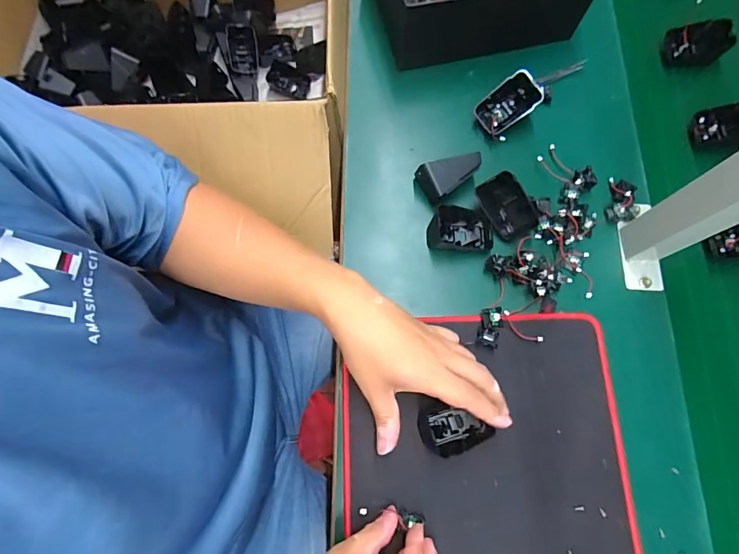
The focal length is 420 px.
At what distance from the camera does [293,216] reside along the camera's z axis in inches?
18.83

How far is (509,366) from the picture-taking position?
1.393 feet

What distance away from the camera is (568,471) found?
0.397 metres

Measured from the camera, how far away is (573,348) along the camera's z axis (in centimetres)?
42.6

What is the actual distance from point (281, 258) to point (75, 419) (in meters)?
0.192

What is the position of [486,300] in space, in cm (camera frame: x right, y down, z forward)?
(12.4, 2.5, 44.3)

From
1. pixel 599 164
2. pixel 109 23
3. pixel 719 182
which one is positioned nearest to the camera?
pixel 719 182

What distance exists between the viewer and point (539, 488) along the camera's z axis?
394 mm

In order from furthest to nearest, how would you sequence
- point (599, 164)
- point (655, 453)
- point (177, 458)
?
point (599, 164) → point (655, 453) → point (177, 458)

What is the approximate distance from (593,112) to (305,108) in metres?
0.352

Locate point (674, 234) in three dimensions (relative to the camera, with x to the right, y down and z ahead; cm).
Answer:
(27.7, -3.9, 37.8)

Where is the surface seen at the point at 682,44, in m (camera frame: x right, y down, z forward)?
(0.384, -0.285, 0.510)

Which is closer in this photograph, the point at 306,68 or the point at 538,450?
the point at 538,450

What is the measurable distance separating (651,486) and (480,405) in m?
0.196

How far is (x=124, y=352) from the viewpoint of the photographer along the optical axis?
27.5 centimetres

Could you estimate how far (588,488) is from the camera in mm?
391

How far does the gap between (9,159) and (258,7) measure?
57.3 centimetres

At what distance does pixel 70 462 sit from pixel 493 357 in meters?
0.351

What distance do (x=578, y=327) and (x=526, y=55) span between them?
1.139 ft

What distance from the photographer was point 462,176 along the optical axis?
0.454 meters

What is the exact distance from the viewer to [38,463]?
20.9 cm

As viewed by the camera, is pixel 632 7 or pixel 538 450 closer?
pixel 538 450

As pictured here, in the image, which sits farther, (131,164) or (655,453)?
(655,453)
